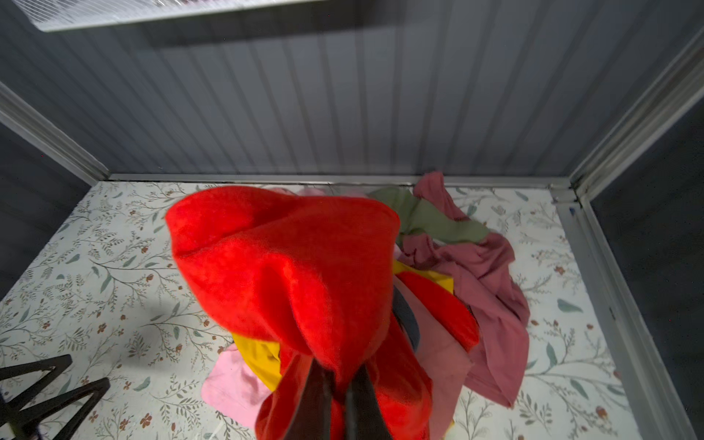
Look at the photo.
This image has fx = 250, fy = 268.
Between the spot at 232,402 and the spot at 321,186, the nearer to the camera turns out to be the spot at 232,402.
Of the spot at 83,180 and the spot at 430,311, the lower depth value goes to the spot at 430,311.
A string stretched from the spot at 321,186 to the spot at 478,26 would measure 38.7 centimeters.
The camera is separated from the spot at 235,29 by 37.0 centimeters.
